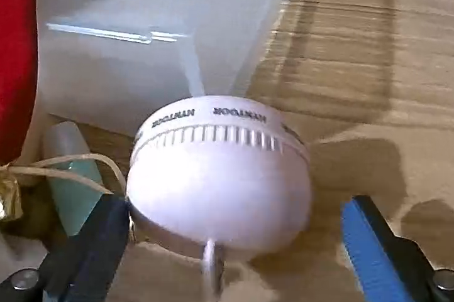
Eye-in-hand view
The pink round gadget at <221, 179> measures 5.4cm across.
